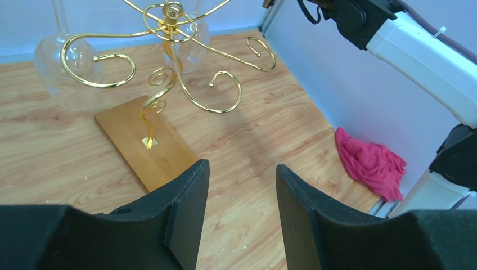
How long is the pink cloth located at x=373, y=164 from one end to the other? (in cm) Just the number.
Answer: 22.3
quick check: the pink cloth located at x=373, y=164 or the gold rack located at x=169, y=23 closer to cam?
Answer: gold rack
